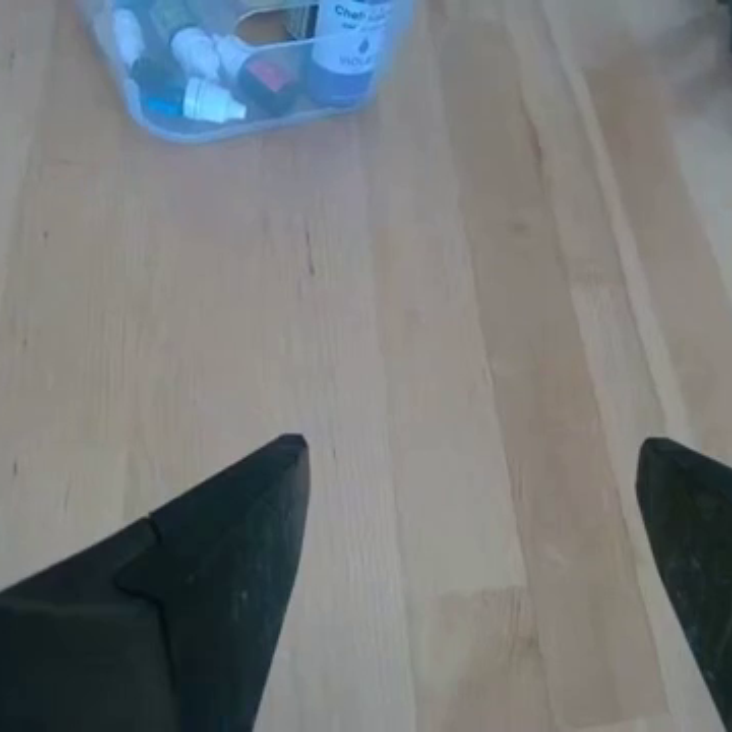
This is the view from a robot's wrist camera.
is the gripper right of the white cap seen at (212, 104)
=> Yes
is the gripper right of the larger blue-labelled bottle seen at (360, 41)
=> Yes
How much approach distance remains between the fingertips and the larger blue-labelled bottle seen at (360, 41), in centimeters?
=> About 21.7 centimeters along the axis.
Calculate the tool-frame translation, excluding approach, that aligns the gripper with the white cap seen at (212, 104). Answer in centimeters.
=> It's 9.6 centimeters left and 6.3 centimeters up in the gripper's frame.
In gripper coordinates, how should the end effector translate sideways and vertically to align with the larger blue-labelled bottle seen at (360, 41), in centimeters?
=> Shift 3.2 centimeters left and 8.8 centimeters up.
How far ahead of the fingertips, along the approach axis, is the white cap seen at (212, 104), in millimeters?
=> I'd say 208 millimeters.
